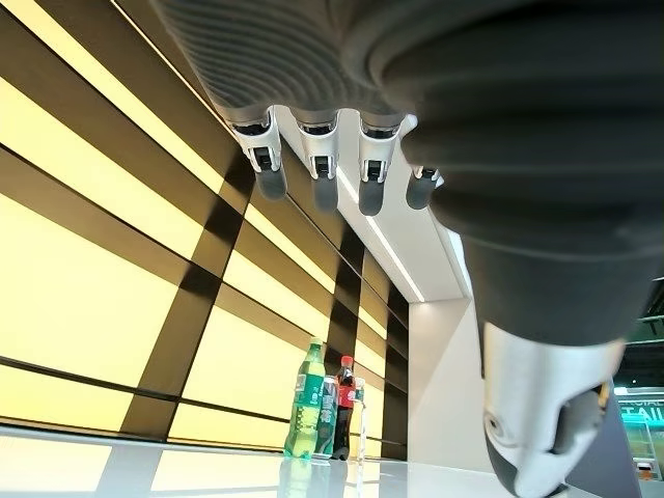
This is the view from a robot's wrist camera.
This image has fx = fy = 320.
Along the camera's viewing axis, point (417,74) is 6 cm out.
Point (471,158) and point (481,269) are 3 cm apart.
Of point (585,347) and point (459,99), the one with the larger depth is point (585,347).
